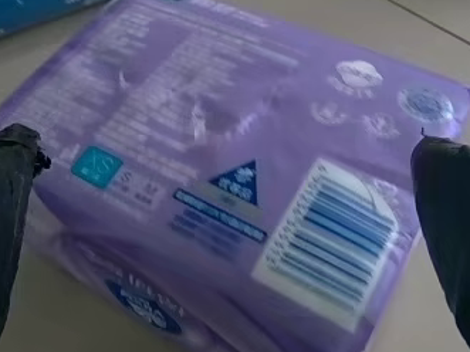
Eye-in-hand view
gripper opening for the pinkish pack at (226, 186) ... 10.5 centimeters.
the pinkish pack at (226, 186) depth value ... 12.5 centimeters.
